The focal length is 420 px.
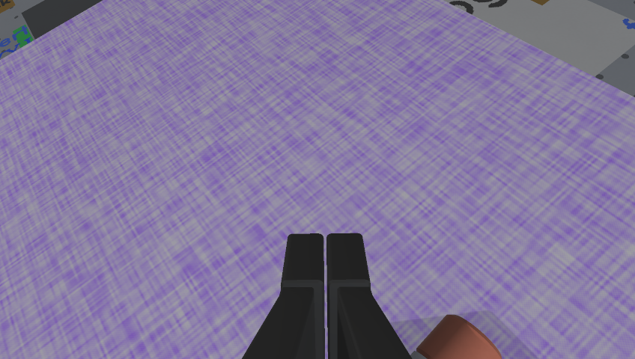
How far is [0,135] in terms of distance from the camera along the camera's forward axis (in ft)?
0.636

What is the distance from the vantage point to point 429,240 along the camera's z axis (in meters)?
0.130

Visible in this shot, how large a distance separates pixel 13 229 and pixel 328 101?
131 mm

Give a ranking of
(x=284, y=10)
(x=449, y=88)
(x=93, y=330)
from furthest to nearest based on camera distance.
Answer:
(x=284, y=10), (x=449, y=88), (x=93, y=330)

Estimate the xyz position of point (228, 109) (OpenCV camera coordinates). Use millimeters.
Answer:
(-37, -29, 176)

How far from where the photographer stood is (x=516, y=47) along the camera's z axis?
0.164 m

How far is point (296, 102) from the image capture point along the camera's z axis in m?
0.171

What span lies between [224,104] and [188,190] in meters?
0.042

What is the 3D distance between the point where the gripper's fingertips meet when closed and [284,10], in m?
0.142

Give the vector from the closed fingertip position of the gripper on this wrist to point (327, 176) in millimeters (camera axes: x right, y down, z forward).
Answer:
(1, -26, 36)

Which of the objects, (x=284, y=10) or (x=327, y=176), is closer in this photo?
(x=327, y=176)

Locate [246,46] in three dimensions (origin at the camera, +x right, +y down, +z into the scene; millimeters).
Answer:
(-33, -61, 195)

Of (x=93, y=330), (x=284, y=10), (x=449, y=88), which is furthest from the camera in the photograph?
(x=284, y=10)

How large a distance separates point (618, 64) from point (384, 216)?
10.3cm

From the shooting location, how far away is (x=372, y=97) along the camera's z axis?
0.540 ft

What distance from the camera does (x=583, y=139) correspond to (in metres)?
0.138

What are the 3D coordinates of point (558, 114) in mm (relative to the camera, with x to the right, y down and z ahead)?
(82, -22, 145)

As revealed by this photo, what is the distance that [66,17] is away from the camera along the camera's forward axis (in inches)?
9.39

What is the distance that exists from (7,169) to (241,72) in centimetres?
10.8

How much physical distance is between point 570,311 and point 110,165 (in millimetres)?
167

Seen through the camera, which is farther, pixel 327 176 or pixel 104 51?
pixel 104 51

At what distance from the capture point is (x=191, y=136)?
0.171m

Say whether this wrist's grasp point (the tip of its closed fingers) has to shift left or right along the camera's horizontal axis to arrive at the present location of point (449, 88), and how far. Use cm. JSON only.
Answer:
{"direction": "right", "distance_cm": 4.8}

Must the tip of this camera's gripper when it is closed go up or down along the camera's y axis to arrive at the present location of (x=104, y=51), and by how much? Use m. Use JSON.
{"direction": "up", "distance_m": 0.089}

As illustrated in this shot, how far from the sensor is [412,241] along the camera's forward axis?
131 mm

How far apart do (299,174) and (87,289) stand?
0.082 metres
